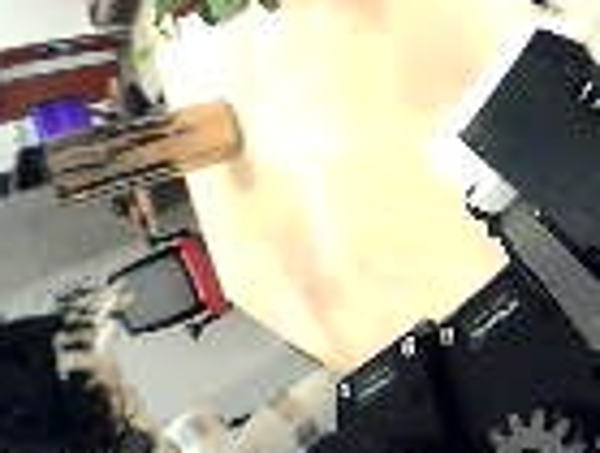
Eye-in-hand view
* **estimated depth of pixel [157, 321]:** 79.6 inches
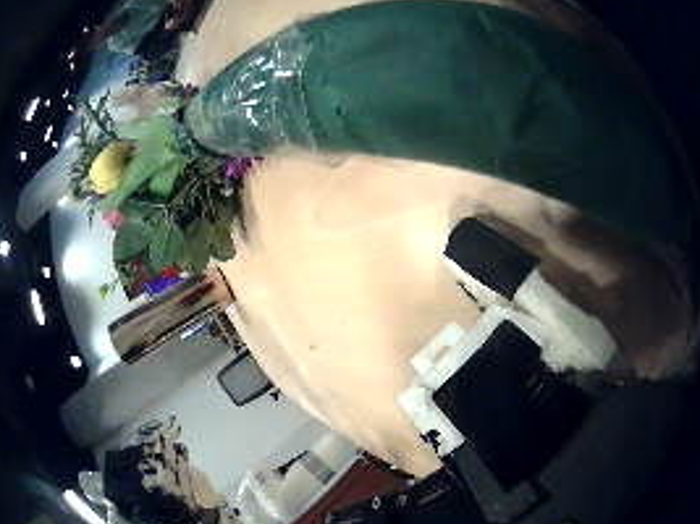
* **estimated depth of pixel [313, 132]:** 1.5 inches
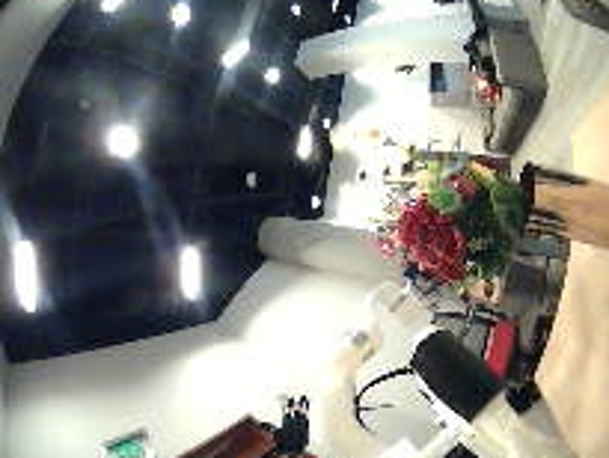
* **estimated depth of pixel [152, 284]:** 93.4 inches
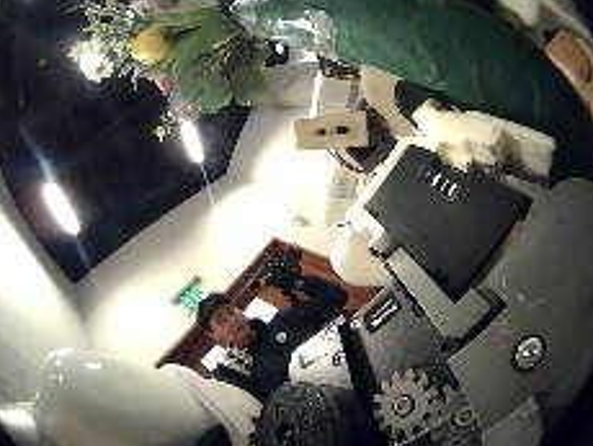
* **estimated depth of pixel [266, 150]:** 103.3 inches
